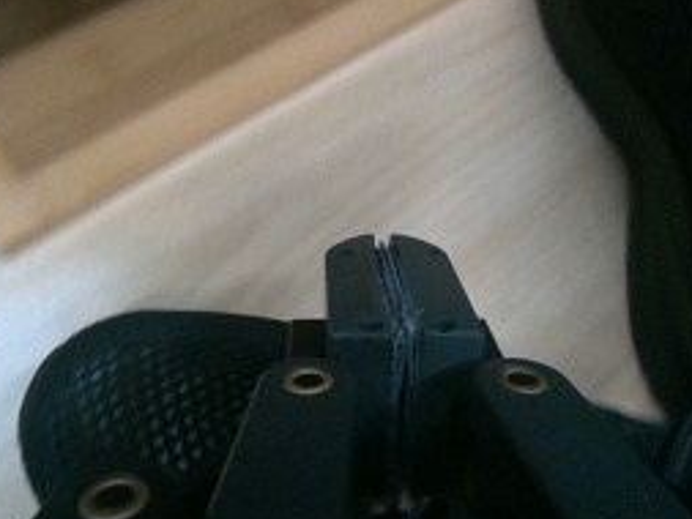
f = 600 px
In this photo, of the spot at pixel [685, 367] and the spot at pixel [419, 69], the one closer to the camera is the spot at pixel [685, 367].
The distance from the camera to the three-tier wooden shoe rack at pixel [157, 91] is 24 centimeters.
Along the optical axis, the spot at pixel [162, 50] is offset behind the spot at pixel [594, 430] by 18 centimeters.
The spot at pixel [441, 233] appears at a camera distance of 23 centimeters.
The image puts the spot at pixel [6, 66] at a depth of 23 centimeters.
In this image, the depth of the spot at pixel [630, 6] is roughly 23 centimeters.
